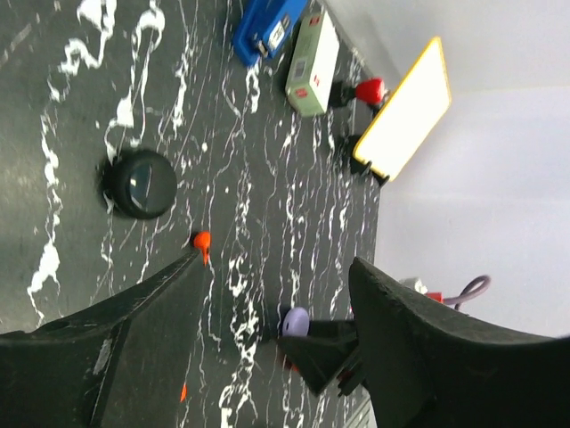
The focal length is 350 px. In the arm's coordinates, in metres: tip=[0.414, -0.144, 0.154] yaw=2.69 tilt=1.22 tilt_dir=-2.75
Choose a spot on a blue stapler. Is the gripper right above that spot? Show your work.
Blue stapler: pixel (268, 21)
Spot straight below the gripper: (82, 236)
Error right in the image: about 0.160 m
Error up in the image: about 0.181 m
Image right, in the arm's axes = (cos(yaw), sin(yaw)) = (cos(2.69), sin(2.69)) = (-0.900, 0.436)
Image up, in the arm's axes = (-sin(yaw), cos(yaw)) = (-0.436, -0.900)
Move = error right * image right + error up * image up = 0.160 * (-0.900, 0.436) + 0.181 * (-0.436, -0.900) = (-0.223, -0.093) m
Goal = tip + move = (0.414, -0.144) + (-0.223, -0.093) = (0.191, -0.237) m
Length of the move = sqrt((-0.223)^2 + (-0.093)^2) = 0.242 m
Lined up (within 0.02 m)? 0.242 >= 0.02, so no
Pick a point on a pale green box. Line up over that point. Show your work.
Pale green box: pixel (313, 62)
Spot straight below the gripper: (82, 236)
Error right in the image: about 0.250 m
Error up in the image: about 0.169 m
Image right, in the arm's axes = (cos(yaw), sin(yaw)) = (cos(2.69), sin(2.69)) = (-0.900, 0.436)
Image up, in the arm's axes = (-sin(yaw), cos(yaw)) = (-0.436, -0.900)
Move = error right * image right + error up * image up = 0.250 * (-0.900, 0.436) + 0.169 * (-0.436, -0.900) = (-0.299, -0.043) m
Goal = tip + move = (0.414, -0.144) + (-0.299, -0.043) = (0.115, -0.187) m
Length of the move = sqrt((-0.299)^2 + (-0.043)^2) = 0.302 m
Lined up to begin with (within 0.02 m)? 0.302 >= 0.02, so no
